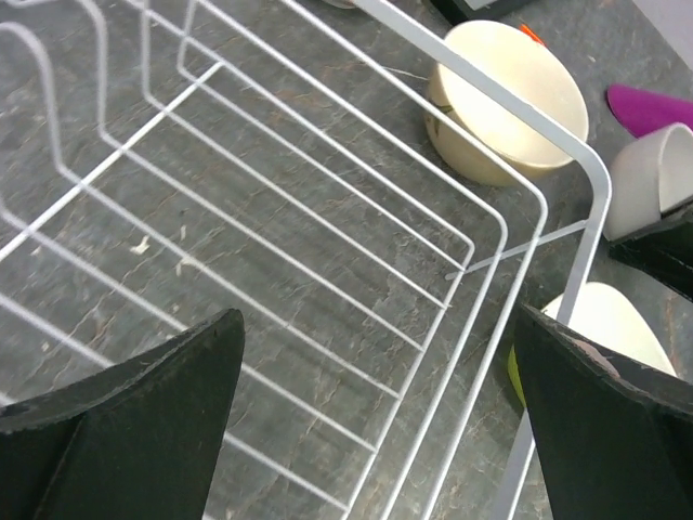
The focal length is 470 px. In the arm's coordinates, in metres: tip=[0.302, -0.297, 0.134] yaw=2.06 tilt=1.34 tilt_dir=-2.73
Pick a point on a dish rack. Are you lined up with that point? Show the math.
Dish rack: at (23, 226)
Spot straight below the gripper: (303, 386)
Error right in the image: about -0.145 m
Error up in the image: about 0.066 m
Image right, in the arm's axes = (cos(yaw), sin(yaw)) = (cos(2.06), sin(2.06)) = (-0.470, 0.883)
Image up, in the arm's axes = (-sin(yaw), cos(yaw)) = (-0.883, -0.470)
Move = error right * image right + error up * image up = -0.145 * (-0.470, 0.883) + 0.066 * (-0.883, -0.470) = (0.010, -0.159) m
Goal = tip + move = (0.302, -0.297) + (0.010, -0.159) = (0.312, -0.456) m
Length of the move = sqrt(0.010^2 + (-0.159)^2) = 0.159 m
Lined up (within 0.02 m)? 0.159 >= 0.02, so no
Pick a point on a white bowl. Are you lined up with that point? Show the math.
White bowl: at (505, 53)
Spot straight below the gripper: (303, 386)
Error right in the image: about 0.119 m
Error up in the image: about 0.235 m
Image right, in the arm's axes = (cos(yaw), sin(yaw)) = (cos(2.06), sin(2.06)) = (-0.470, 0.883)
Image up, in the arm's axes = (-sin(yaw), cos(yaw)) = (-0.883, -0.470)
Move = error right * image right + error up * image up = 0.119 * (-0.470, 0.883) + 0.235 * (-0.883, -0.470) = (-0.263, -0.005) m
Goal = tip + move = (0.302, -0.297) + (-0.263, -0.005) = (0.039, -0.302) m
Length of the move = sqrt((-0.263)^2 + (-0.005)^2) = 0.263 m
Lined up (within 0.02 m)? 0.263 >= 0.02, so no
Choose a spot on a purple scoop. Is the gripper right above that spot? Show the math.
Purple scoop: at (648, 111)
Spot straight below the gripper: (303, 386)
Error right in the image: about 0.303 m
Error up in the image: about 0.268 m
Image right, in the arm's axes = (cos(yaw), sin(yaw)) = (cos(2.06), sin(2.06)) = (-0.470, 0.883)
Image up, in the arm's axes = (-sin(yaw), cos(yaw)) = (-0.883, -0.470)
Move = error right * image right + error up * image up = 0.303 * (-0.470, 0.883) + 0.268 * (-0.883, -0.470) = (-0.379, 0.142) m
Goal = tip + move = (0.302, -0.297) + (-0.379, 0.142) = (-0.077, -0.155) m
Length of the move = sqrt((-0.379)^2 + 0.142^2) = 0.405 m
Lined up (within 0.02 m)? 0.405 >= 0.02, so no
